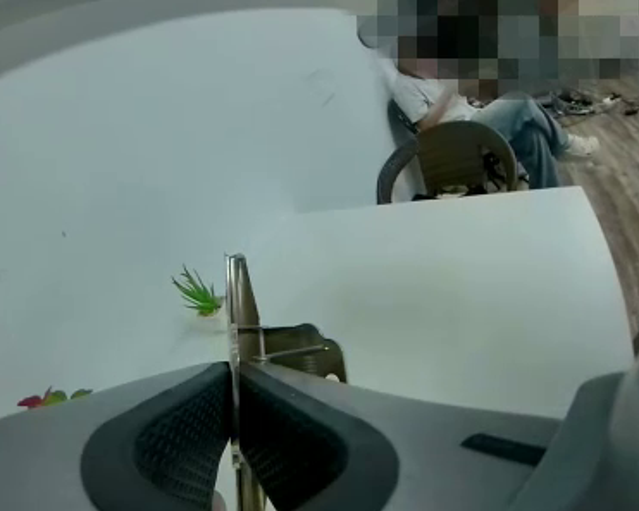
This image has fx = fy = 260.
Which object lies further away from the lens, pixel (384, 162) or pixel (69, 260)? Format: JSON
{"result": "pixel (384, 162)"}
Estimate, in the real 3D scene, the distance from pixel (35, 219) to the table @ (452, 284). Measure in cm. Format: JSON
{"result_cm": 58.7}
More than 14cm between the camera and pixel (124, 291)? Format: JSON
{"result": true}
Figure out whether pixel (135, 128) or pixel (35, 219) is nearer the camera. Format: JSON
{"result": "pixel (35, 219)"}
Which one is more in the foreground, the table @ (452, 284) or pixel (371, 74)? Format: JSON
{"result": "table @ (452, 284)"}
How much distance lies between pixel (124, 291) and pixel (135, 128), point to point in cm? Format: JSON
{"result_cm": 29.9}
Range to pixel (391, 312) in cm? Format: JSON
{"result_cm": 34.4}
